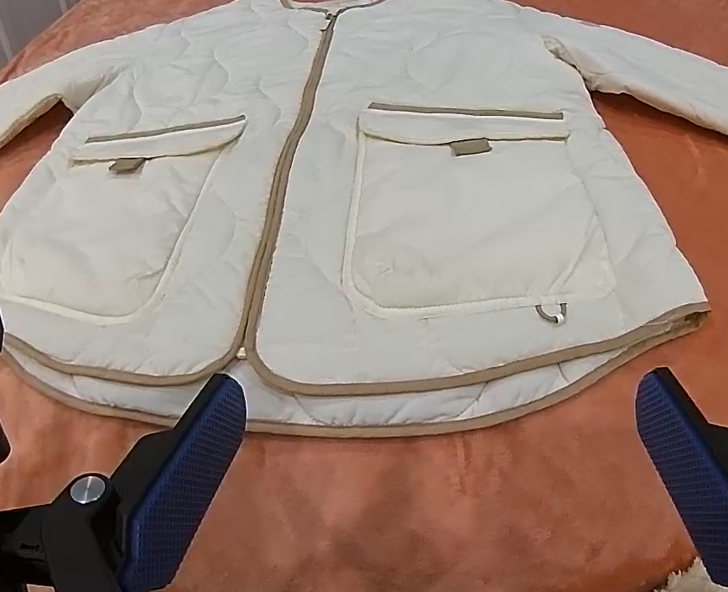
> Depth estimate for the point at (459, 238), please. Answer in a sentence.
The estimated depth of the point at (459, 238) from the camera is 301mm.
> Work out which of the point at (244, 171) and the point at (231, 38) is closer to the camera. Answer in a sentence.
Of the point at (244, 171) and the point at (231, 38), the camera is closer to the point at (244, 171).
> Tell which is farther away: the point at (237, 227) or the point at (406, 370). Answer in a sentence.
Between the point at (406, 370) and the point at (237, 227), the one that lies farther from the camera is the point at (237, 227).
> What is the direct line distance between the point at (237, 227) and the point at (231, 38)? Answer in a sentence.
The vector from the point at (237, 227) to the point at (231, 38) has a length of 334mm.
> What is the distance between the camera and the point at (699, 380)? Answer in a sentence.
The camera's distance to the point at (699, 380) comes out to 247mm.
